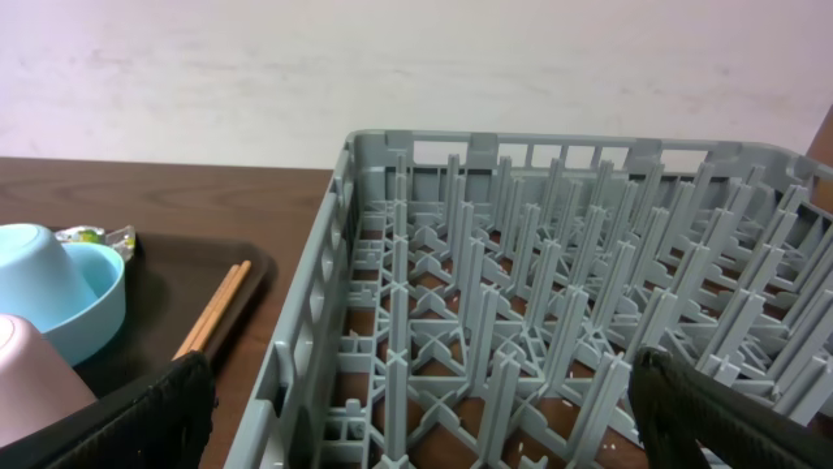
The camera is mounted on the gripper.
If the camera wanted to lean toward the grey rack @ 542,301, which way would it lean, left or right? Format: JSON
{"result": "right"}

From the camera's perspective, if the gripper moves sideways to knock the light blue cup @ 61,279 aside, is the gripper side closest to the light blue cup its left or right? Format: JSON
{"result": "left"}

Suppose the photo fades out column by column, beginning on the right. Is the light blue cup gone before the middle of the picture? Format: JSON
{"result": "no"}

